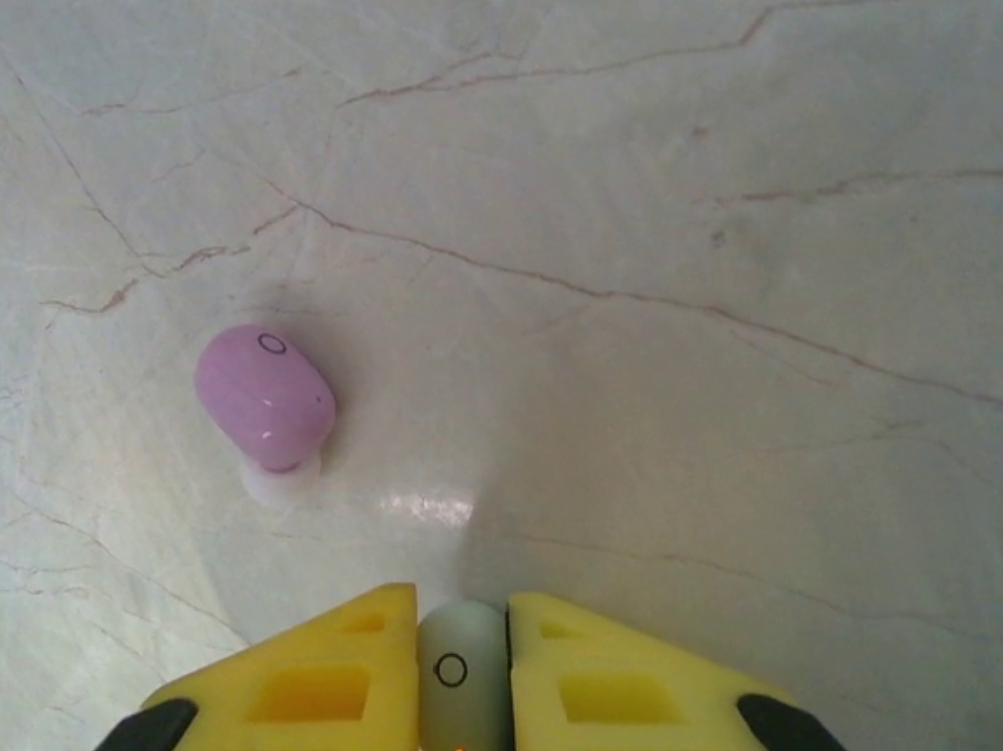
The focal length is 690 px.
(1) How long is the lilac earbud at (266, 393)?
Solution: Roughly 2.1 cm.
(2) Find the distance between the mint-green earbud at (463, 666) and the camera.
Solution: Roughly 8.5 cm.
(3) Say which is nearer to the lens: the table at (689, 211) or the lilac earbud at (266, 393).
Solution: The table.
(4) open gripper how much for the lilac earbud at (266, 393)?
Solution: Roughly 1.5 cm.
